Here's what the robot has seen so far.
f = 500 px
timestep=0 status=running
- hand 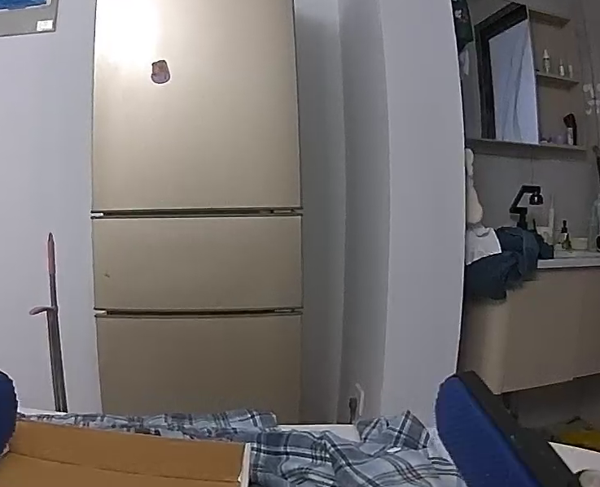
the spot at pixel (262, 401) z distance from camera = 4.1 feet
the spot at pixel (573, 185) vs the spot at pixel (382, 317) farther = the spot at pixel (573, 185)
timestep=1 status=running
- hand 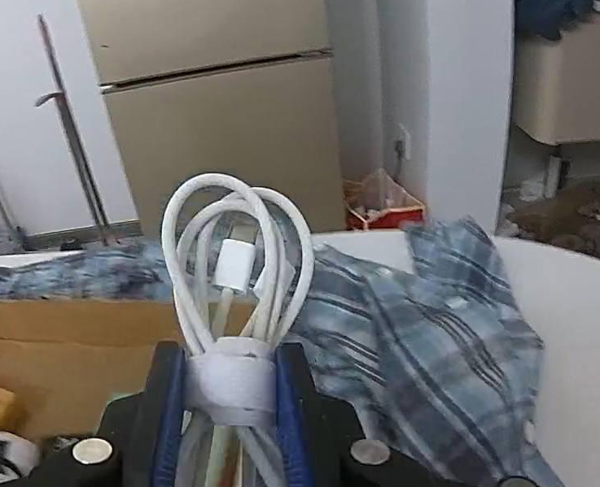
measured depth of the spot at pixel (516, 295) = 1.2 feet
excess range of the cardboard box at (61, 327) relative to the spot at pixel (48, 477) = 0.9 feet
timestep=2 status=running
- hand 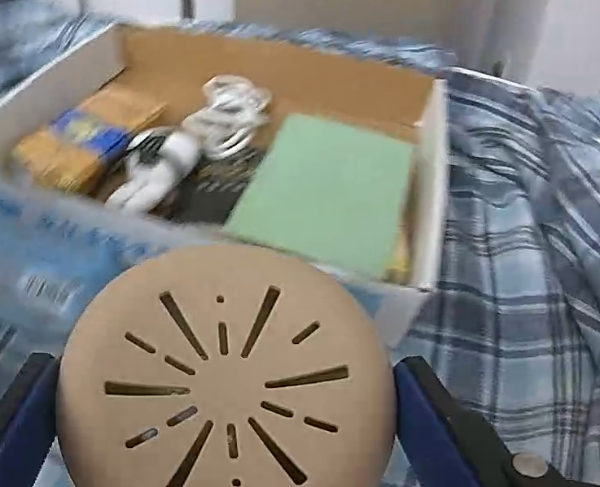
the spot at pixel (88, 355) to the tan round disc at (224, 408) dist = 0.1 feet
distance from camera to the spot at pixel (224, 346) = 0.4 feet
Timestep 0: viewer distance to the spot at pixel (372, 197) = 4.9 feet
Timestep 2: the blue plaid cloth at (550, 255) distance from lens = 0.8 feet
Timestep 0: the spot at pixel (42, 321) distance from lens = 5.2 feet
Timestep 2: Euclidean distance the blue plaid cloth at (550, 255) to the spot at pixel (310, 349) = 0.6 feet
